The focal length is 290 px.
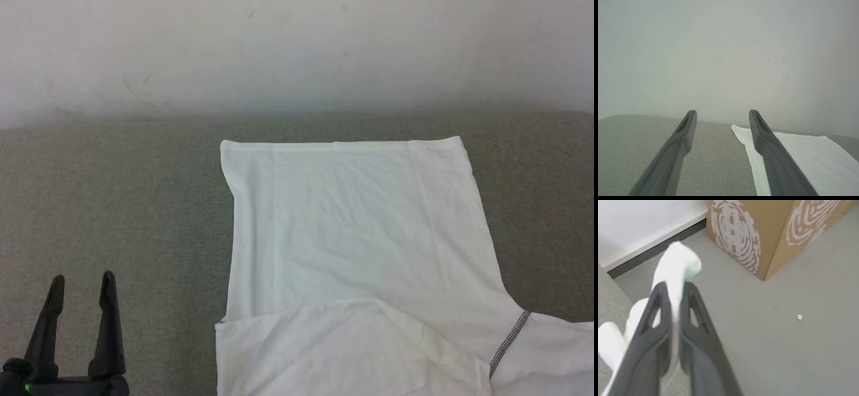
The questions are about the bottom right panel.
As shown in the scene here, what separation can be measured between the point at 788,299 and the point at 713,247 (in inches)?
10.61

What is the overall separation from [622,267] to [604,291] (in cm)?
42.2

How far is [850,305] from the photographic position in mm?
810

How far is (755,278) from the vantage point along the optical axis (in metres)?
0.832

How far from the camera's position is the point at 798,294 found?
815 mm

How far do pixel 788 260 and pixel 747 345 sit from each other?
11.09 inches

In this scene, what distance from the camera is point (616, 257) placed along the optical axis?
739mm

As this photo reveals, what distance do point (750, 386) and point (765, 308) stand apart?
0.660ft

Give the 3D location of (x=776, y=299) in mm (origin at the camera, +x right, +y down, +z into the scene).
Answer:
(121, 2, 798)

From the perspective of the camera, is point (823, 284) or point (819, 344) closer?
point (819, 344)

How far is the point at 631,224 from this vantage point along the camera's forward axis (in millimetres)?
697

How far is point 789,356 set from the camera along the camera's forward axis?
72.1cm

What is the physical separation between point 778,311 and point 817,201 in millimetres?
287

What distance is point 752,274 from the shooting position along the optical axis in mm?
838

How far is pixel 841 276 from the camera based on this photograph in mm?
862

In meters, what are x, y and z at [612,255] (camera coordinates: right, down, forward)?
(-0.309, -0.111, 0.722)

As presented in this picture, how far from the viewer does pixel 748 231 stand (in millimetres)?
740

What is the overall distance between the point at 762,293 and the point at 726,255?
160mm

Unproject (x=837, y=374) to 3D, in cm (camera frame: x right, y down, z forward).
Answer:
(23.3, 16.4, 71.0)
